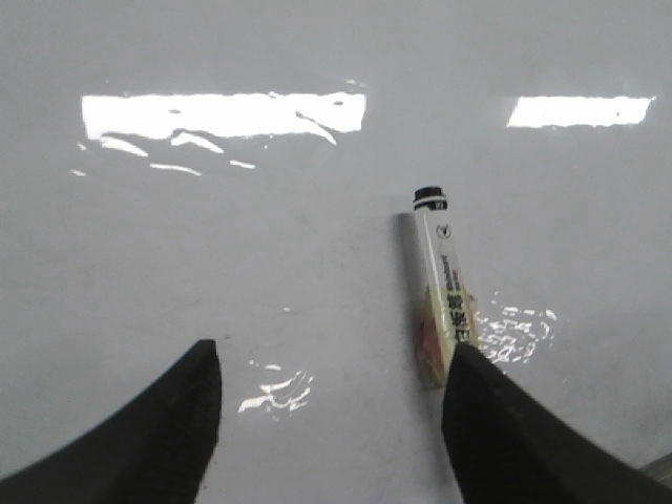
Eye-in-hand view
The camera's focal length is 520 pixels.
<question>is the point at [317, 209] nearer to camera compared to the point at [5, 464]
Format: JSON</question>
<answer>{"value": false}</answer>
<question>For the point at [374, 373] and the point at [247, 463], whose distance to the camera is larger? Format: JSON</question>
<answer>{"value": "point at [374, 373]"}</answer>
<question>Could you estimate how far the marker at [440, 277] is from the camera, in inches? Format: JSON</question>
<answer>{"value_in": 8.6}</answer>
<question>Which is nearest the camera out of the point at [569, 485] and the point at [203, 322]? Format: JSON</question>
<answer>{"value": "point at [569, 485]"}</answer>
<question>What's the camera's distance to the point at [411, 393], in inches? Format: JSON</question>
<answer>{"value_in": 8.7}</answer>
